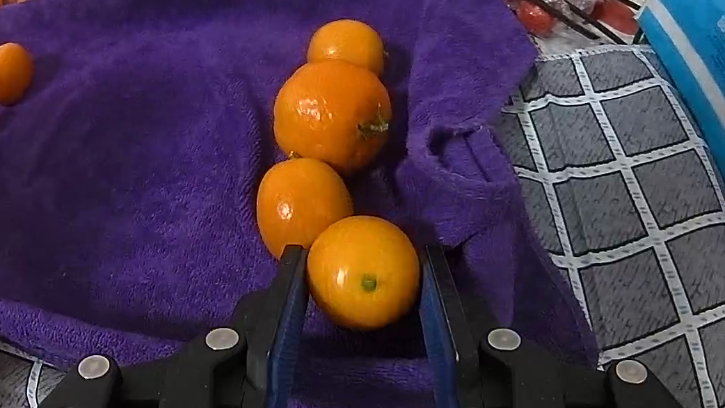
<question>Give an estimate of the distance between the checked cloth located at x=668, y=233 and the purple towel located at x=147, y=108. A rough figure will do.</question>
<answer>24 cm</answer>
<question>For a 1.3 cm opening, is the round orange fruit narrow enough?</question>
<answer>no</answer>
<question>Say which is nearer to the lens: the purple towel or the checked cloth.</question>
<answer>the checked cloth</answer>
